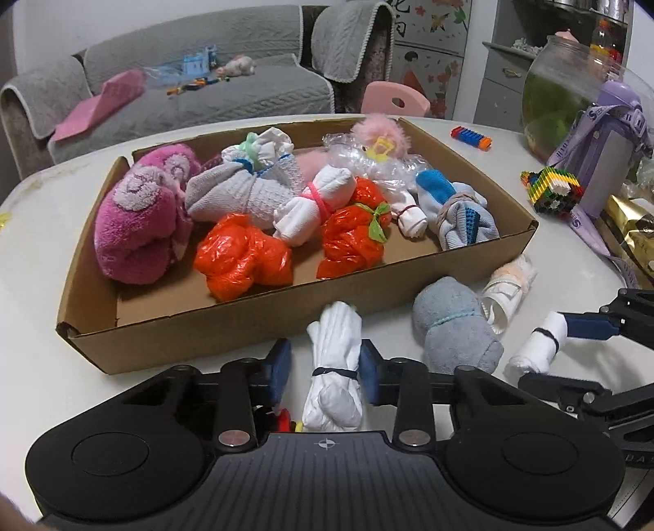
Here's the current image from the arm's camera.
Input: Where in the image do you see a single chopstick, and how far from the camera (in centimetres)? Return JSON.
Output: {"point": null, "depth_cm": null}
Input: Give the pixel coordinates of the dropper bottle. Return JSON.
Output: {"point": null}
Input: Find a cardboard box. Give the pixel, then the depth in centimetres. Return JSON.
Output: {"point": [254, 327], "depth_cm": 15.5}
